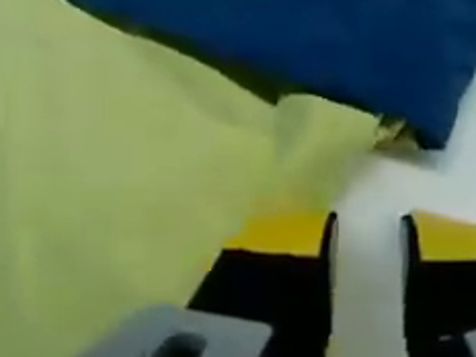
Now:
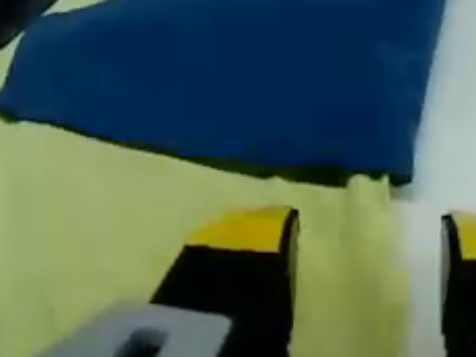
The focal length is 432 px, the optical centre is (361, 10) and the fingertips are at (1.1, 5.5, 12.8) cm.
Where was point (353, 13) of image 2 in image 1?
out of view
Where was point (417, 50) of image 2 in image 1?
out of view
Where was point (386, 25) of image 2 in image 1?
out of view
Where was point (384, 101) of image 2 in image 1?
[432, 48]
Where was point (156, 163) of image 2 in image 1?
[150, 50]
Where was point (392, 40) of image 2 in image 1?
out of view
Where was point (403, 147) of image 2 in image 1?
[445, 102]
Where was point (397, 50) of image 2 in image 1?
out of view
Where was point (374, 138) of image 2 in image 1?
[411, 85]
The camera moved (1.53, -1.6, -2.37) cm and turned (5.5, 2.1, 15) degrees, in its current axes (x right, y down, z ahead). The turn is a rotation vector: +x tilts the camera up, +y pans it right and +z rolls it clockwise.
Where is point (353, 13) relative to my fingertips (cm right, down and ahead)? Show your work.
In image 1: out of view, so can't triangulate
Estimated depth ≈ 21.0 cm
Right of the camera = (x - centre x) * depth / focal length = (353 - 361) * 21.0 / 432 = -0.4 cm
Down from the camera = (y - centre y) * depth / focal length = (13 - 10) * 21.0 / 432 = 0.1 cm
From the fingertips = (right, down, depth) - fingertips = (-0.4, 0.1, 21.0) - (1.1, 5.5, 12.8) = (-1.5, -5.4, 8.2) cm
Between the fingers? no
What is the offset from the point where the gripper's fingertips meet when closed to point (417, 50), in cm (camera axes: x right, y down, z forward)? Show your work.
In image 1: out of view, so can't triangulate
Estimated depth ≈ 18.8 cm
Right of the camera = (x - centre x) * depth / focal length = (417 - 361) * 18.8 / 432 = 2.4 cm
Down from the camera = (y - centre y) * depth / focal length = (50 - 10) * 18.8 / 432 = 1.7 cm
From the fingertips = (right, down, depth) - fingertips = (2.4, 1.7, 18.8) - (1.1, 5.5, 12.8) = (1.3, -3.8, 6.0) cm
Between the fingers? no
